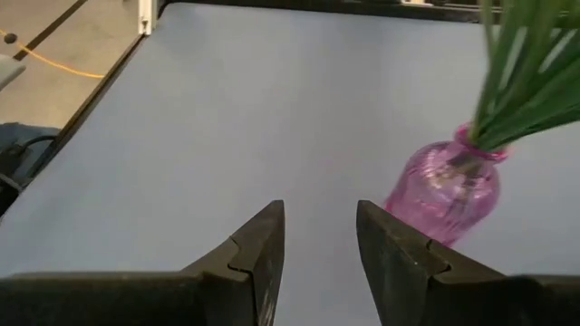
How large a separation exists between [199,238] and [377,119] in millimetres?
237

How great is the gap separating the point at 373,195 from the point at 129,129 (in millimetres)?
282

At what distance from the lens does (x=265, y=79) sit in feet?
1.280

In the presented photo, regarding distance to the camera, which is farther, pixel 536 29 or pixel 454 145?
pixel 454 145

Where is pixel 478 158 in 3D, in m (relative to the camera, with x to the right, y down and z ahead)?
(0.106, -0.003, 0.167)

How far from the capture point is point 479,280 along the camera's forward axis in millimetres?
54

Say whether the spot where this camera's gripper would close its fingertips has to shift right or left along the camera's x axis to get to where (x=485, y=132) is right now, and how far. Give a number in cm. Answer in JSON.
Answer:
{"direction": "right", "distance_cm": 9.3}

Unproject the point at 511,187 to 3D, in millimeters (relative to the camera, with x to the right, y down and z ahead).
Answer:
(225, 25, 298)

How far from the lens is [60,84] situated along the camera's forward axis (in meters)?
1.564

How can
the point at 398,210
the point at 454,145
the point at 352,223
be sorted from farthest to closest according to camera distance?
the point at 352,223
the point at 398,210
the point at 454,145

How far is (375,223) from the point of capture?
84mm

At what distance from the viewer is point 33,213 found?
0.889ft

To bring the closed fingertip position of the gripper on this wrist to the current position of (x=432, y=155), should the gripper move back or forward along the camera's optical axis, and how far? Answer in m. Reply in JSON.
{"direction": "forward", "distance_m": 0.084}

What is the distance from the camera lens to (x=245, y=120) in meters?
0.346

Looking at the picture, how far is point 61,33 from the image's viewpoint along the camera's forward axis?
1835mm

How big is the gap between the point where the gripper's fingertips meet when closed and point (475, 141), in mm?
110

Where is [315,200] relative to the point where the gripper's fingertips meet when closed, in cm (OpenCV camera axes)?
(1.1, 1.7, 17.6)

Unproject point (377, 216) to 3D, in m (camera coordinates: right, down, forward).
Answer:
(0.025, 0.016, 0.089)

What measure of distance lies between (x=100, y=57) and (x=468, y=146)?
2.071 m

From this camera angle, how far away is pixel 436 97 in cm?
37.4

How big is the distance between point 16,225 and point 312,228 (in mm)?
270

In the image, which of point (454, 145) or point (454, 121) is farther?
point (454, 121)

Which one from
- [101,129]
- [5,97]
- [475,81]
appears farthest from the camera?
[5,97]

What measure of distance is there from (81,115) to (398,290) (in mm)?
404

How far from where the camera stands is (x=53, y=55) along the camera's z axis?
1.708m

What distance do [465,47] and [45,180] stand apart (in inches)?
22.19
